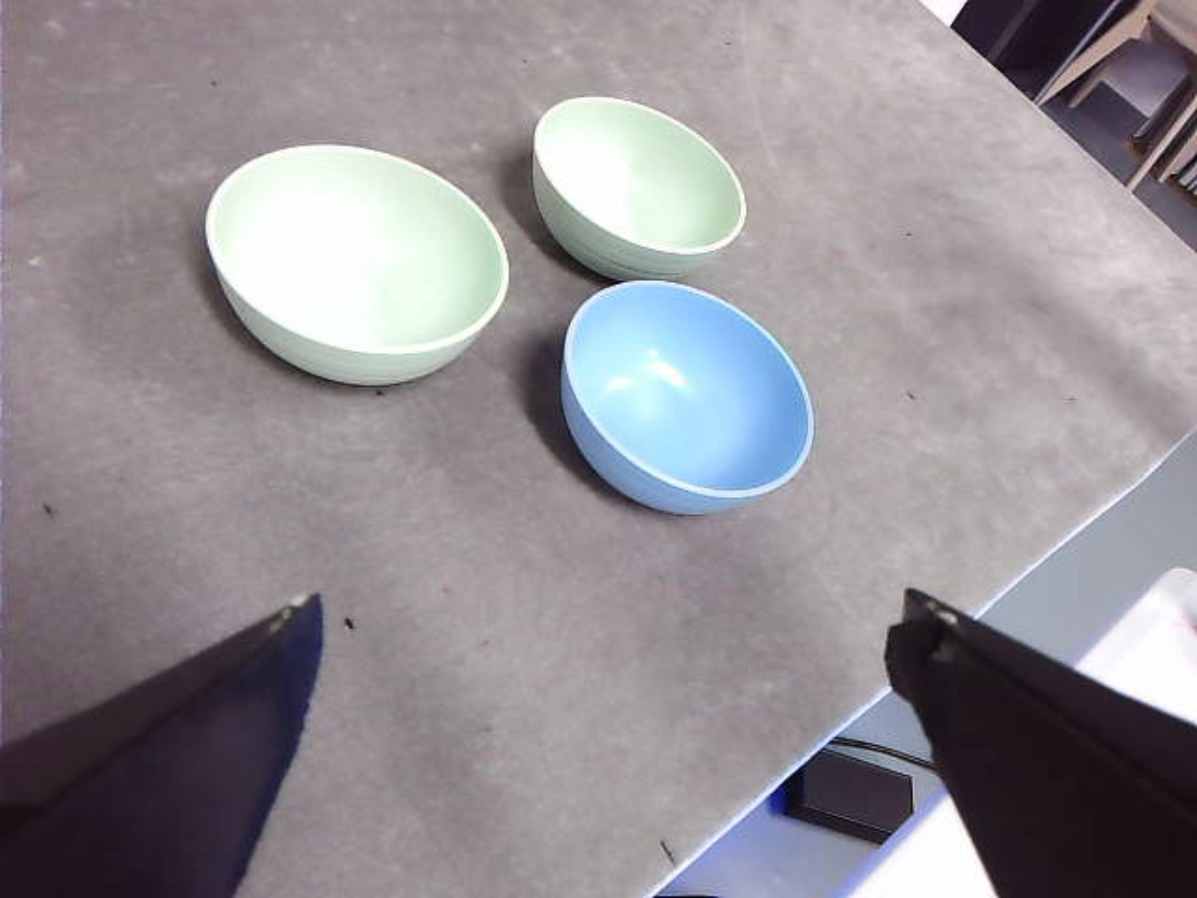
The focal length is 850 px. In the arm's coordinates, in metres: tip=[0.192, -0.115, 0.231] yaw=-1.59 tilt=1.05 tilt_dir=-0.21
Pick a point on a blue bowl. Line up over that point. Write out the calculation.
Blue bowl: pixel (687, 403)
Spot straight below the gripper: below the image
Gap right in the image: about 0.118 m
Gap up in the image: about 0.263 m
Image right, in the arm's axes = (cos(yaw), sin(yaw)) = (cos(-1.59), sin(-1.59)) = (-0.019, -1.000)
Image up, in the arm's axes = (-sin(yaw), cos(yaw)) = (1.000, -0.019)
Move = gap right * image right + gap up * image up = 0.118 * (-0.019, -1.000) + 0.263 * (1.000, -0.019) = (0.261, -0.123) m
Goal = tip + move = (0.192, -0.115) + (0.261, -0.123) = (0.453, -0.238) m
Distance to move = sqrt(0.261^2 + (-0.123)^2) = 0.289 m
Already lined up (within 0.02 m)? 0.289 >= 0.02, so no
